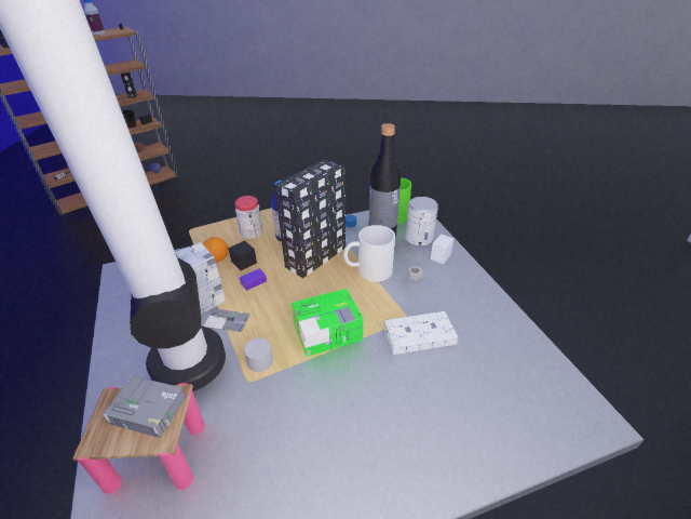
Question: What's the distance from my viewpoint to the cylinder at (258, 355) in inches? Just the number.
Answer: 32.1

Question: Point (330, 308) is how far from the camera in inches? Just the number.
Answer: 34.3

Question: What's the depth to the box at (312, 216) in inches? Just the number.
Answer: 38.4

